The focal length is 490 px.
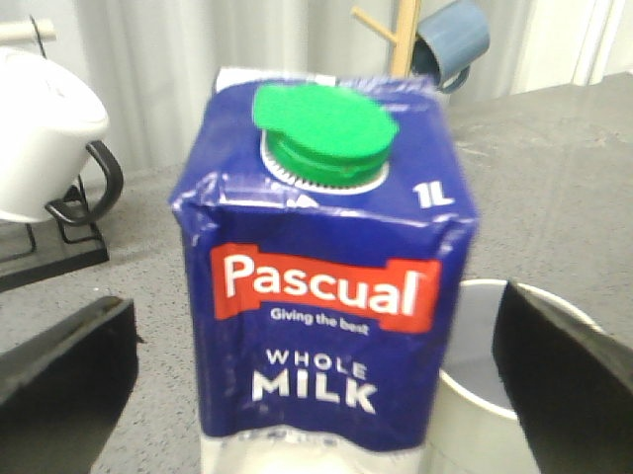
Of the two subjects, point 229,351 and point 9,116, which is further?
point 9,116

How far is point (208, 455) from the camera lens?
0.14 meters

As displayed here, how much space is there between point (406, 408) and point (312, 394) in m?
0.03

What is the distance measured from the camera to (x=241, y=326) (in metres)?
0.12

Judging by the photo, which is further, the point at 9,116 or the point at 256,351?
the point at 9,116

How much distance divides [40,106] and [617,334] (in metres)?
0.43

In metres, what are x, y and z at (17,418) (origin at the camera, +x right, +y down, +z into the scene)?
(-0.040, 0.027, 0.066)

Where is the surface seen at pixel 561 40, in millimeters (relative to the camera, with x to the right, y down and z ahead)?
(404, -292, 814)

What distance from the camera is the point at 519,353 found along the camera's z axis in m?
0.10

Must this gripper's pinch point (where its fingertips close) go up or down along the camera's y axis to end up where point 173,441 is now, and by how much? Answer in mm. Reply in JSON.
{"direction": "down", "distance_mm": 87}

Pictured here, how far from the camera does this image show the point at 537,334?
9.3cm

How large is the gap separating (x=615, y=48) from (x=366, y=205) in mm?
979

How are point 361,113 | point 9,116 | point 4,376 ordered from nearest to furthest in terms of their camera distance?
point 4,376 < point 361,113 < point 9,116

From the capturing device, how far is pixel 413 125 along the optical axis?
0.421 ft

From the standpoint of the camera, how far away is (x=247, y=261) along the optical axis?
10.6 cm

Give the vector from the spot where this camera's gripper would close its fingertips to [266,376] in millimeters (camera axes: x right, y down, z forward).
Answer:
(-13, 8, 10)

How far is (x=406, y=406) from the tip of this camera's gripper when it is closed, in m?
0.03

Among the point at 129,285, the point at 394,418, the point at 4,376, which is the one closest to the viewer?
the point at 4,376

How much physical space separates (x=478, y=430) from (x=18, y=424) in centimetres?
15.6

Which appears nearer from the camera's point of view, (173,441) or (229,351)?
(229,351)

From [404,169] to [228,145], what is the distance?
40 mm

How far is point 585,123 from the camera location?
30.81 inches

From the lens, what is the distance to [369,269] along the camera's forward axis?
0.10 m

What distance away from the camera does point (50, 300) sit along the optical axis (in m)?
0.36

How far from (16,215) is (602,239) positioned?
507 mm

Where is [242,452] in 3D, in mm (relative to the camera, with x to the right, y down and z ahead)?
(-22, 69, 143)

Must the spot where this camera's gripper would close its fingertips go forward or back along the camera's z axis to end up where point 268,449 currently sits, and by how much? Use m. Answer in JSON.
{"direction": "forward", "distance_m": 0.025}
